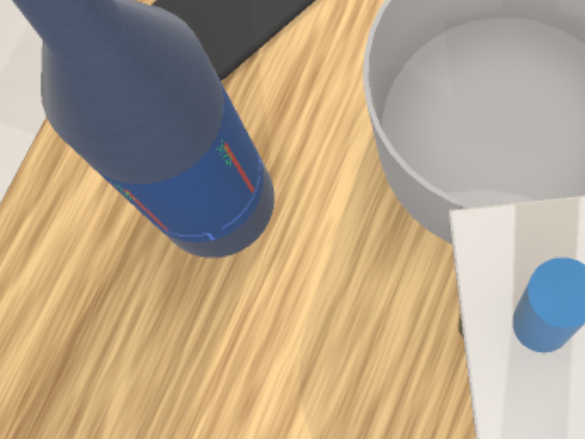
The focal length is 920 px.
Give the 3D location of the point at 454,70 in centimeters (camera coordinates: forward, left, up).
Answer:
(59.1, -10.6, 9.7)

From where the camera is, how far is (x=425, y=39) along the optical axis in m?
0.594

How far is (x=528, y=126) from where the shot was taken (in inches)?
22.58

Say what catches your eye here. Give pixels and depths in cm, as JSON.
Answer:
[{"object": "bottle", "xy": [128, 85], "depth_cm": 37.9}, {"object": "pot", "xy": [514, 62], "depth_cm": 58.7}]

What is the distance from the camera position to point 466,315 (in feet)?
1.251

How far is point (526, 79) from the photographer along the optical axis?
1.911ft

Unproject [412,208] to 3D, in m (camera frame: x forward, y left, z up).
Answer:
(0.549, -0.072, 0.007)

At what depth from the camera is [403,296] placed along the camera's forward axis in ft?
1.835

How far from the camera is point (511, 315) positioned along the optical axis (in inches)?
14.91

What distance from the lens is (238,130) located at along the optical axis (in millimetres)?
481

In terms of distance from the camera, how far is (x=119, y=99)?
0.382 m
